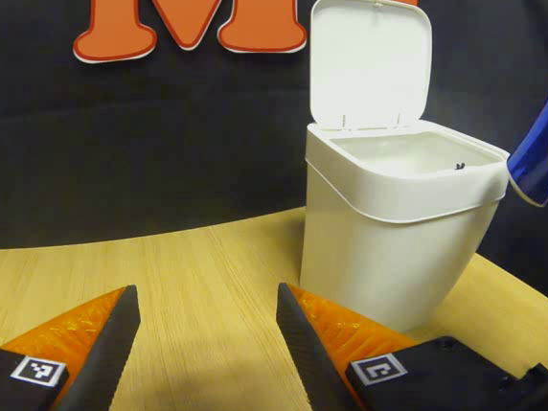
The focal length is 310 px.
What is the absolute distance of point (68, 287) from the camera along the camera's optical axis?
0.414 m

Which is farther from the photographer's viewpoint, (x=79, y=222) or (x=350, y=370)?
(x=79, y=222)

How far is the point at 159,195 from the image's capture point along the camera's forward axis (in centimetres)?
51.6

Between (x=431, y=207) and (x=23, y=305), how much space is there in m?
0.567

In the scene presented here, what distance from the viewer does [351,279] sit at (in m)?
0.312

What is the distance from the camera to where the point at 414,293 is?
0.331 metres

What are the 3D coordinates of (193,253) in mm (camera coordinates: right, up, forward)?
(-143, -102, 540)

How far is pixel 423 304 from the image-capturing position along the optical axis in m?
0.363

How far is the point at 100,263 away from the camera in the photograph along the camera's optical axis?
1.577 feet

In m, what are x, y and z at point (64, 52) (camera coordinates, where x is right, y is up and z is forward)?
(-0.278, 0.232, 0.294)

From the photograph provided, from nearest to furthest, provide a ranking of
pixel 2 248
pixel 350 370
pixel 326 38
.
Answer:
pixel 350 370 → pixel 326 38 → pixel 2 248

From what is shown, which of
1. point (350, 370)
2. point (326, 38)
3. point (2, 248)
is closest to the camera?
point (350, 370)

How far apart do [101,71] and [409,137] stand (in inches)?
17.91

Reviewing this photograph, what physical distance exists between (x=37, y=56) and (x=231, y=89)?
30.5 centimetres

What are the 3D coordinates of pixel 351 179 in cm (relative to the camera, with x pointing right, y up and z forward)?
(6.8, 2.4, 26.3)

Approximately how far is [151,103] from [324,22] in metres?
0.280

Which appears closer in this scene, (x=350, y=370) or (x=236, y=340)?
(x=350, y=370)

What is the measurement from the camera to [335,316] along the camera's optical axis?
0.127m

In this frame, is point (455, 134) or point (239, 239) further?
point (239, 239)

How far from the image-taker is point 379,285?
30.4cm

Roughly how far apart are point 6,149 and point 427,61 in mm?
640

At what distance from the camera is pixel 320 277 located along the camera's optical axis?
385 mm

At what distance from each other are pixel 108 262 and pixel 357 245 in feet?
1.407
